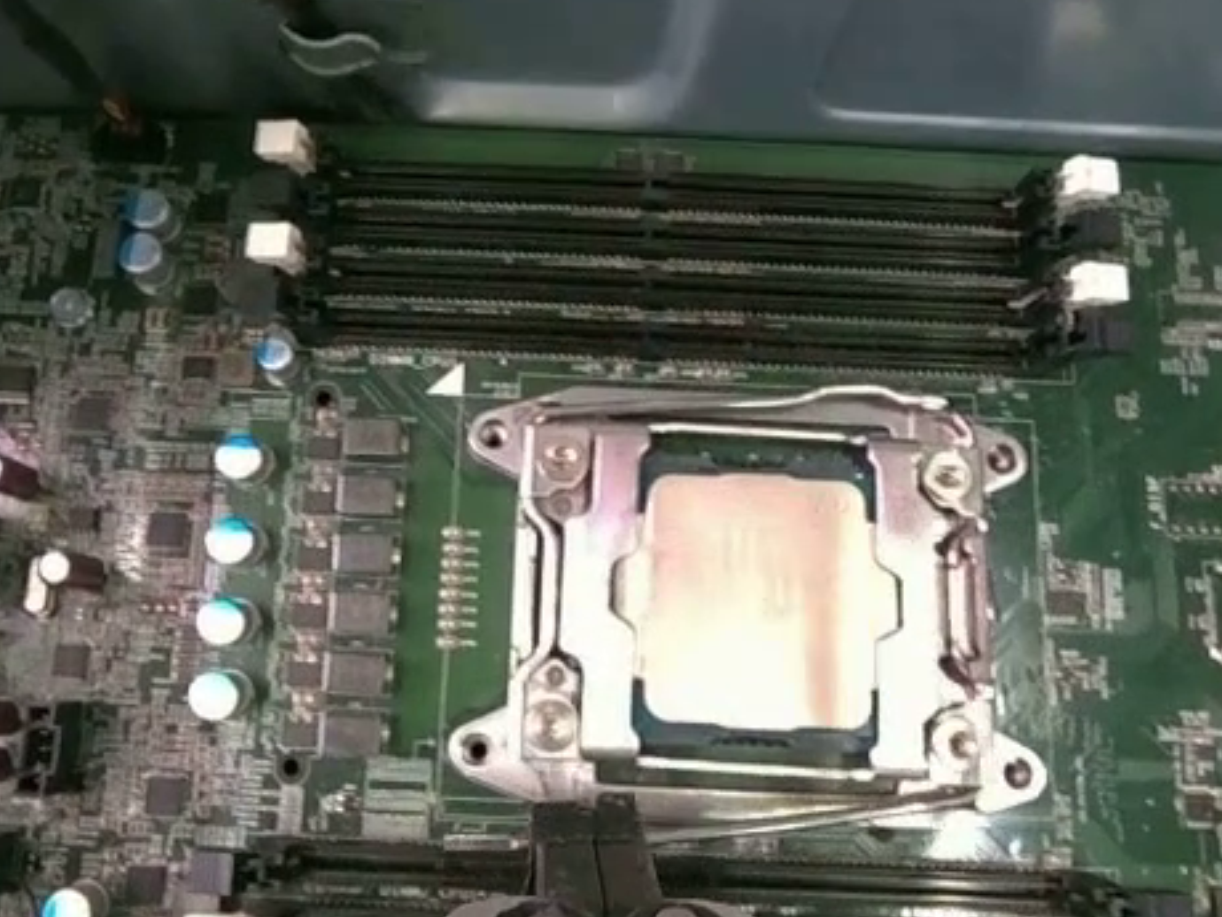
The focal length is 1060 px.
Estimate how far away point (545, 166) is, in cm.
20.6
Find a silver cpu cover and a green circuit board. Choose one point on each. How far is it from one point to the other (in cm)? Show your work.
Silver cpu cover: at (761, 602), depth ≈ 18.1 cm
Green circuit board: at (1186, 540), depth ≈ 19.2 cm
Gap across the image ≈ 8.2 cm
Depth gap = 19.2 − 18.1 = 1.1 cm
Distance = √(gap across the image² + depth gap²) = √(8.2² + 1.1²) = 8.3 cm
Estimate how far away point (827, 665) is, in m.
0.178
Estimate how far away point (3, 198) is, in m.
0.205
